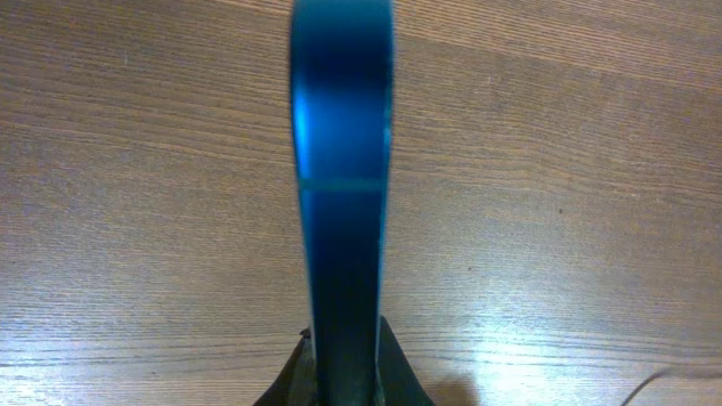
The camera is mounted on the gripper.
Tell me how far it is between the surface at <378, 132> and the surface at <446, 41>. Round it.
approx 27 centimeters
Tell me how far it is between the surface at <55, 21> and the surface at <119, 76>. Round it.
approx 5 centimeters
Tell me how far it is between the surface at <238, 248> and the surface at <561, 183>. Round it.
approx 28 centimeters
what is distance of the surface at <561, 183> to the camera
Round it.
Close to 32 centimeters.
How far is the surface at <286, 235> from where the picture was taken? Round it.
Around 29 centimeters.
Which object has the greater depth, the surface at <378, 132> or the surface at <238, 248>?
the surface at <238, 248>
